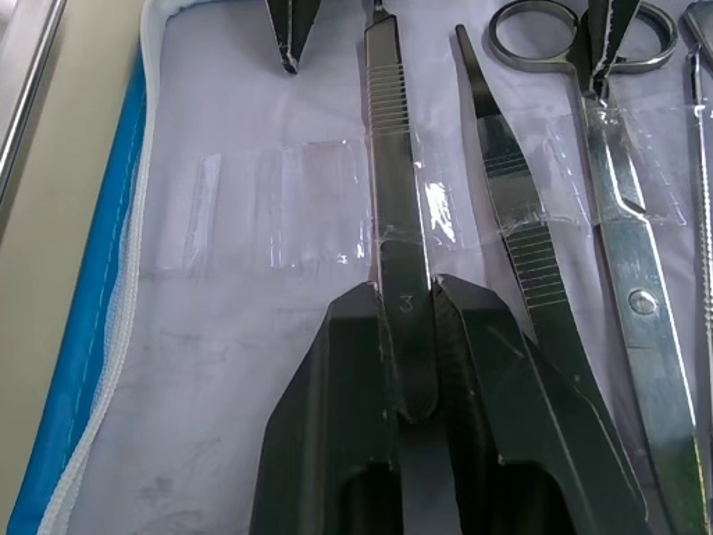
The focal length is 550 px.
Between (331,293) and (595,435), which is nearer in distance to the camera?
(595,435)

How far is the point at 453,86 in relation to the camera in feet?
0.418

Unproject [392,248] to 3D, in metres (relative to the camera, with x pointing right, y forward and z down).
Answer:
(0.007, 0.106, -0.004)

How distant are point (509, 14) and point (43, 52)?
0.119m

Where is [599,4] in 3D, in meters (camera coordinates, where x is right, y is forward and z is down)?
(0.056, 0.122, -0.060)

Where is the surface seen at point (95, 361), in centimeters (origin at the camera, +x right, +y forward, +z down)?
(-4.8, 10.2, 1.7)

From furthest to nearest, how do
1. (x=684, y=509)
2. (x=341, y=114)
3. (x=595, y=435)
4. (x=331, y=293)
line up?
(x=341, y=114) → (x=331, y=293) → (x=684, y=509) → (x=595, y=435)

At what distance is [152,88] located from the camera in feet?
0.433

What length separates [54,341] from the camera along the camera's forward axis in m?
0.105

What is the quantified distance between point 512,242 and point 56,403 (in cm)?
8.9

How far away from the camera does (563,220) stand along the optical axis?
107 mm

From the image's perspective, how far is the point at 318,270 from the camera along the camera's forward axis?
107 mm

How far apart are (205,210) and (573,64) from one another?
0.301 feet

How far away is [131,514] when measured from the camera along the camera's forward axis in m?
0.088

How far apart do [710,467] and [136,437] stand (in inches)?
3.61

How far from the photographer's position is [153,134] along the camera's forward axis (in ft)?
0.416

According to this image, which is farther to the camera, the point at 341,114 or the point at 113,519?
the point at 341,114

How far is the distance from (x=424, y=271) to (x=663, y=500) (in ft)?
0.170

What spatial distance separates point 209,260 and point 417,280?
4.1 centimetres

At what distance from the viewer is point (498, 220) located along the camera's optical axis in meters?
0.109

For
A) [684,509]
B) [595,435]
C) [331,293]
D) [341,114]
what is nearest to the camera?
[595,435]

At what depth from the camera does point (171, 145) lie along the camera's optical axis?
0.124 metres
